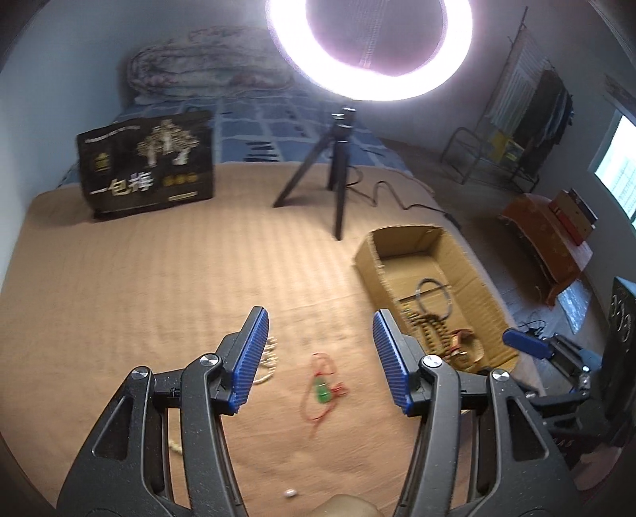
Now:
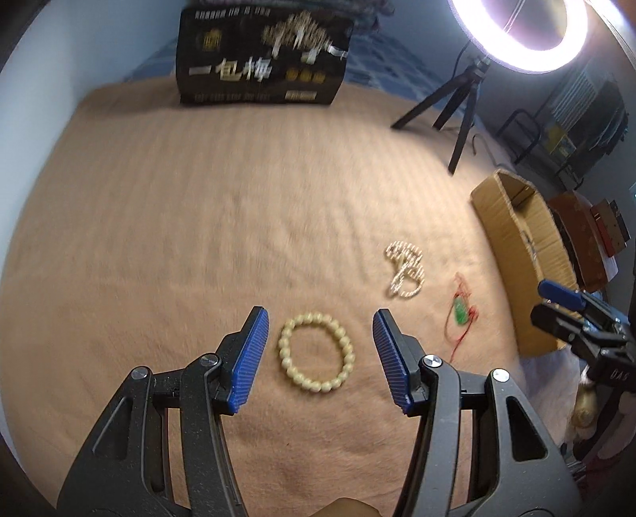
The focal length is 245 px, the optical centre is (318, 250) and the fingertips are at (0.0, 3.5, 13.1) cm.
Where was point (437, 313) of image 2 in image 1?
[292, 395]
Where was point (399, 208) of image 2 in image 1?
[258, 299]
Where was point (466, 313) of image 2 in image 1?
[330, 391]
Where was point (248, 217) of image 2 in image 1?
[133, 323]
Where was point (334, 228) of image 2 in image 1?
[194, 328]
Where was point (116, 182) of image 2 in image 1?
[54, 293]
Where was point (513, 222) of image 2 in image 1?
[383, 288]
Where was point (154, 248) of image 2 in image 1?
[79, 349]
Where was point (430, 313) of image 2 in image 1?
[284, 395]
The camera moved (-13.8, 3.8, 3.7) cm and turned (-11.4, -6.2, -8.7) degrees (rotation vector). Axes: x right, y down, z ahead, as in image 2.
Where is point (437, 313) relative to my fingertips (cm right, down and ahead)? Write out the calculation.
Match in image 1: (292, 395)
Lens distortion: too large to triangulate
Depth by eye ≈ 21.5 cm
Right of the camera ≈ 11.6 cm
Down from the camera ≈ 6.2 cm
From the fingertips = (right, down, depth) − fingertips = (11.6, 6.2, 21.5) − (0.0, 3.5, 13.1) = (11.6, 2.7, 8.4) cm
Would closing now pinch that exact spot? no
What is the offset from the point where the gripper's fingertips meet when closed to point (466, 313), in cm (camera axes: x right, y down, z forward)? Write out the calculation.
Match in image 1: (330, 391)
Lens distortion: too large to triangulate
Depth by eye ≈ 22.2 cm
Right of the camera ≈ 15.7 cm
Down from the camera ≈ 6.7 cm
From the fingertips = (right, down, depth) − fingertips = (15.7, 6.7, 22.2) − (0.0, 3.5, 13.1) = (15.7, 3.2, 9.1) cm
Would closing now pinch that exact spot? no
